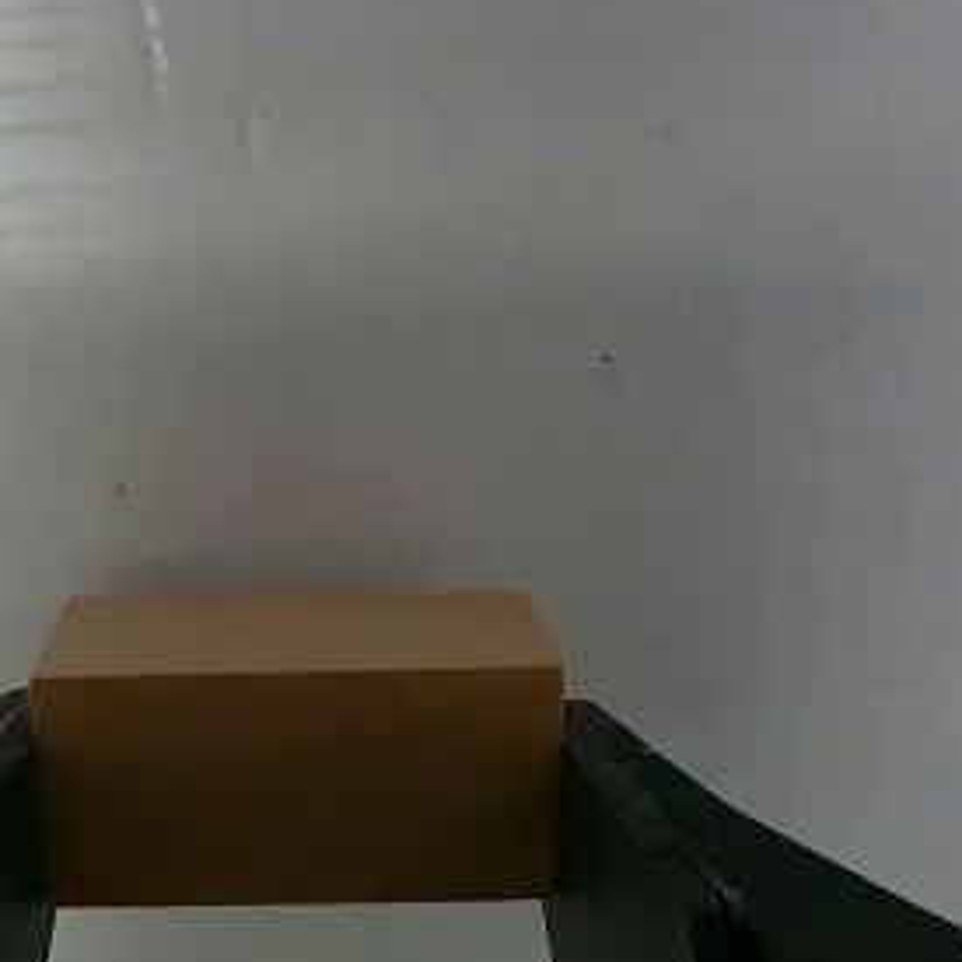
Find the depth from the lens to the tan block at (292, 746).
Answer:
12.7 centimetres.
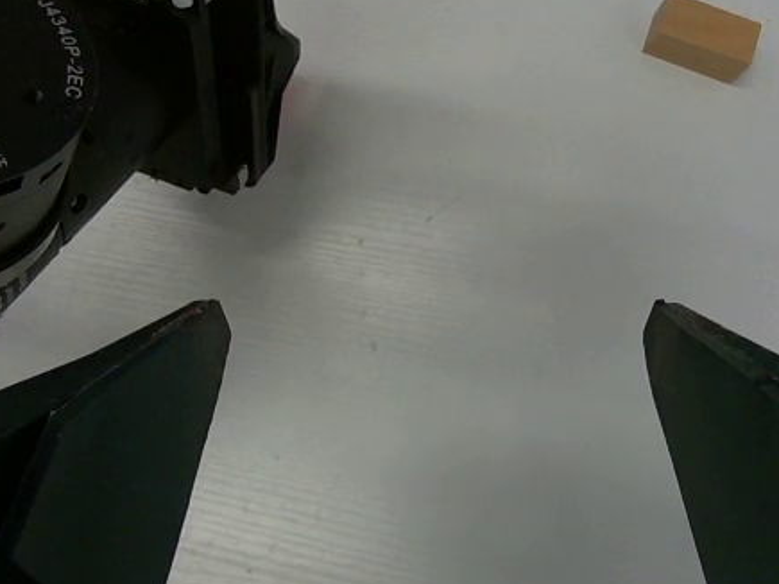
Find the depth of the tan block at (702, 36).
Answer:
35.1 centimetres.
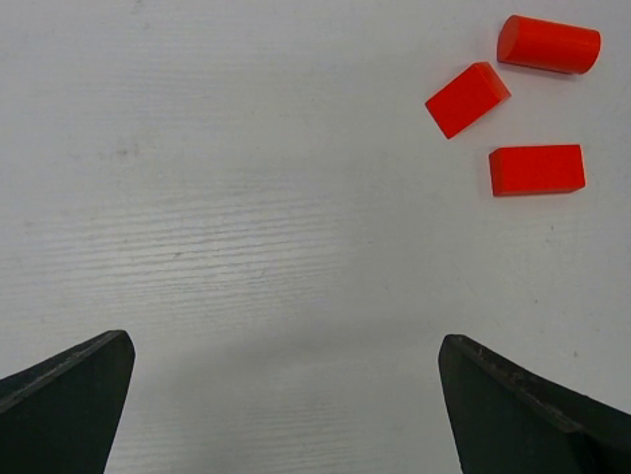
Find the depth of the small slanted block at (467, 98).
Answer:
28.2 centimetres.
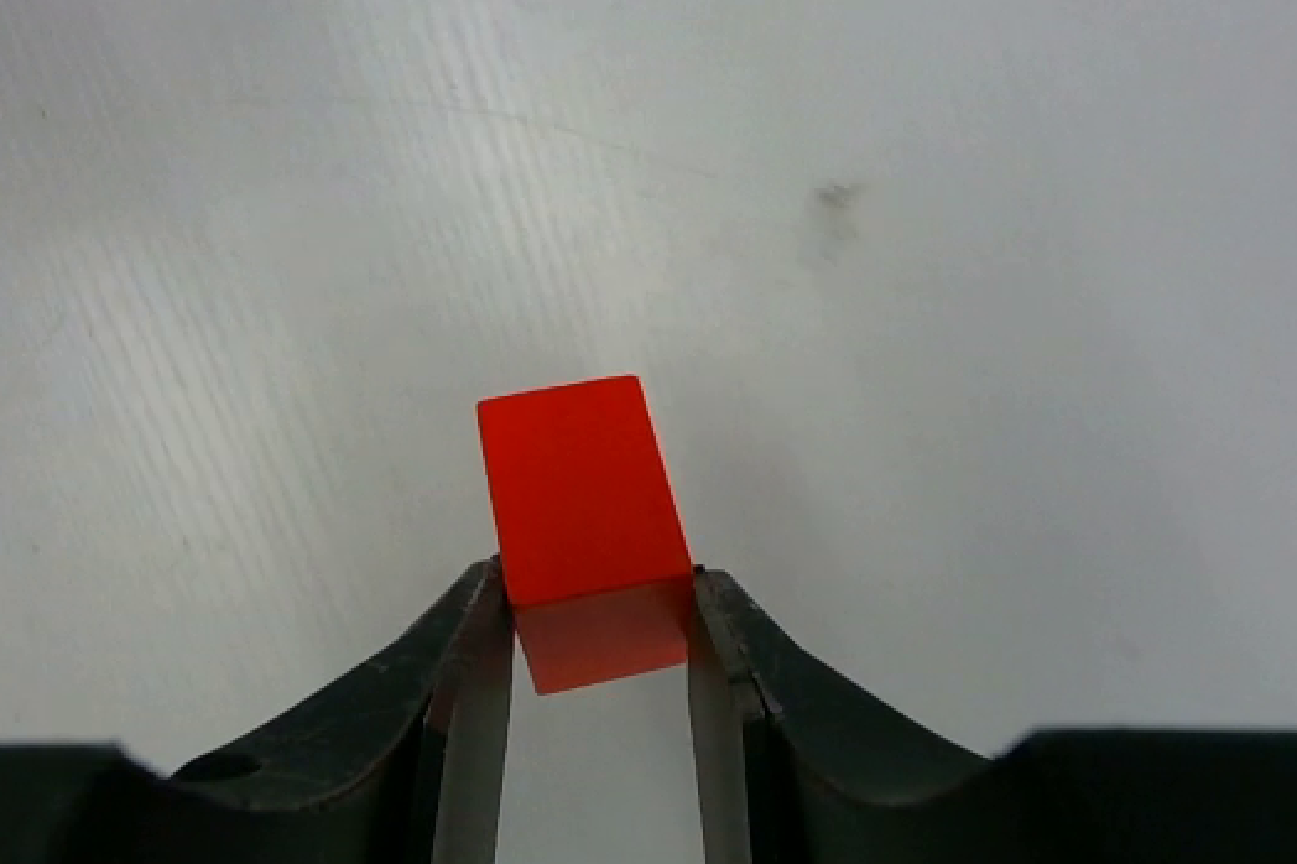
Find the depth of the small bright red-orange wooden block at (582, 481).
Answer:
13.5 centimetres.
